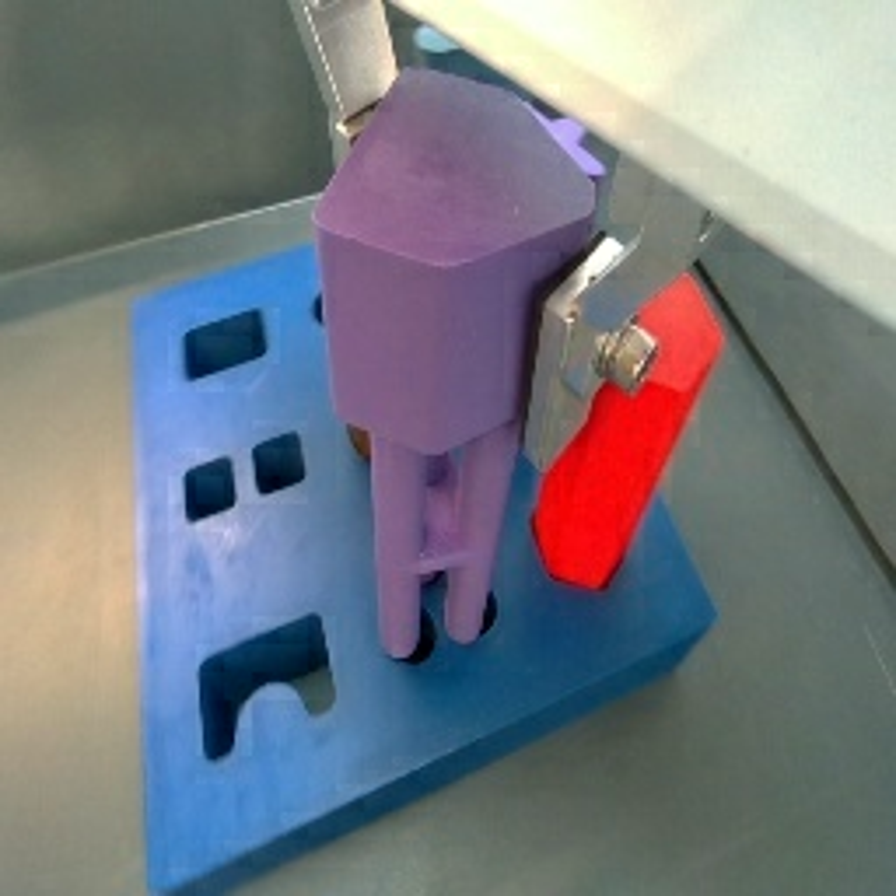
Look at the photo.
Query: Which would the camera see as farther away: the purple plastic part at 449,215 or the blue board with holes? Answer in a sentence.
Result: As for the purple plastic part at 449,215 and the blue board with holes, the farther away is the blue board with holes.
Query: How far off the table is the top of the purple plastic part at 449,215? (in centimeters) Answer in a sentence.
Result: The top of the purple plastic part at 449,215 is 19.4cm above the table.
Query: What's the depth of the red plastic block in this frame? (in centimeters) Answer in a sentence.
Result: The distance between the lens and the red plastic block is 19.4cm.
